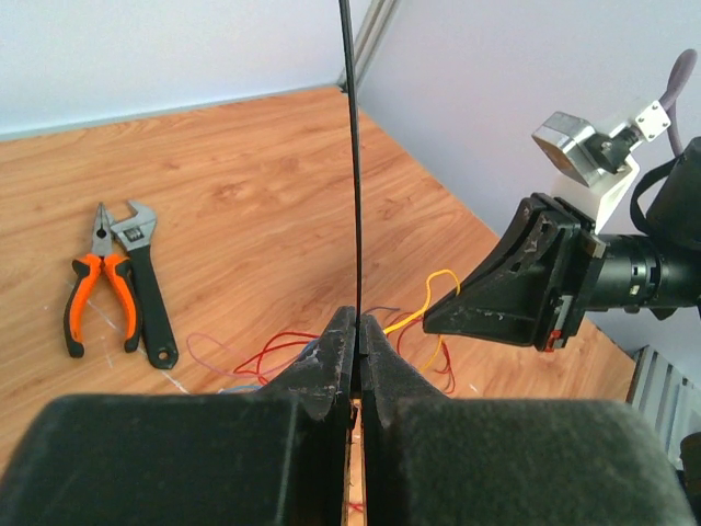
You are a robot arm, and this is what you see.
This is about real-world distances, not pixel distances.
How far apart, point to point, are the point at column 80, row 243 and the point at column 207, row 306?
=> 13.4 cm.
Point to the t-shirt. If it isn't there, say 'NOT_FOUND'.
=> NOT_FOUND
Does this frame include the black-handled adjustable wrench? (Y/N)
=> Y.
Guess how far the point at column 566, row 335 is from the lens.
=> 30.2 cm.
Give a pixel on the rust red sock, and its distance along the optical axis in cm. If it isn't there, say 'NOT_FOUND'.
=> NOT_FOUND
